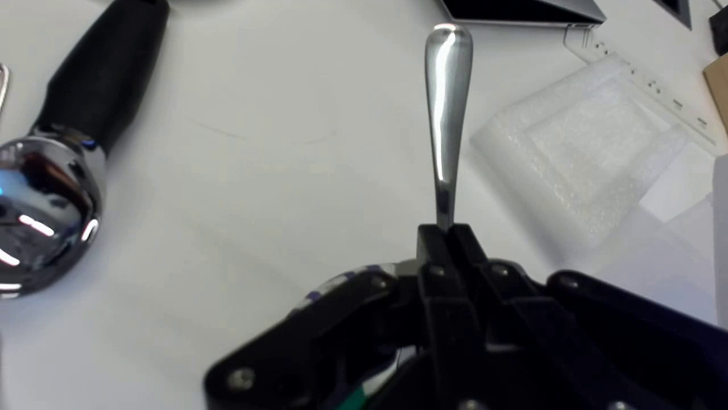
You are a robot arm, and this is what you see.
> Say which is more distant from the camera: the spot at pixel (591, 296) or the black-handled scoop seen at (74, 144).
Looks like the black-handled scoop seen at (74, 144).
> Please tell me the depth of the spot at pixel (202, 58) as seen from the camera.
Roughly 25.2 cm.
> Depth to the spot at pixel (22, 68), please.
Roughly 20.4 cm.
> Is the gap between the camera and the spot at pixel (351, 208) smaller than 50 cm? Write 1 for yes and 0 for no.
1
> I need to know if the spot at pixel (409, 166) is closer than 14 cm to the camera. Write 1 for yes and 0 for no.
0
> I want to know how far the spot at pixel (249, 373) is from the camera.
8.6 cm from the camera.
